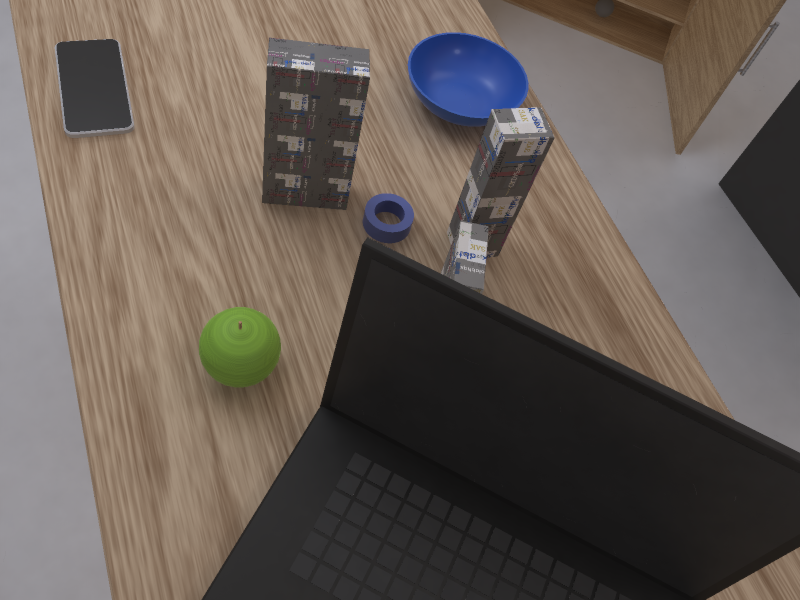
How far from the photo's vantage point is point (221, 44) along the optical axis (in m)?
0.915

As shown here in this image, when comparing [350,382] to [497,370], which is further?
[350,382]

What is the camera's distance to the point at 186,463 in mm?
636

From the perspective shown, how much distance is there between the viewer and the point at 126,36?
0.894 meters

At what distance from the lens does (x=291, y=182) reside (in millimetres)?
770

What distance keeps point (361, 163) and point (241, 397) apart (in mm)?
311

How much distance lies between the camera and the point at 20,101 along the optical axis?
5.879 ft

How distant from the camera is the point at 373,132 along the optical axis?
0.880 m

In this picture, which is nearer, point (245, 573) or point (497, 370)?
point (497, 370)

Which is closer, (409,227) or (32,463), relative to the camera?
(409,227)

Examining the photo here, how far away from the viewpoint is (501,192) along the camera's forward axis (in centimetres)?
71.6

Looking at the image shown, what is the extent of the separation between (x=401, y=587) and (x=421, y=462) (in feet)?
0.347

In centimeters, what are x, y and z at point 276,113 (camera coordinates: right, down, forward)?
(-11.2, -16.9, 69.2)

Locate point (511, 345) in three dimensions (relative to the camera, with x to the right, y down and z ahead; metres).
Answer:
(0.074, 0.030, 0.509)

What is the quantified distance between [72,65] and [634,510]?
732mm

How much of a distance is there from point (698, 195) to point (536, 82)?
1.780 feet

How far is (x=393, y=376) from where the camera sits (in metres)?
0.593
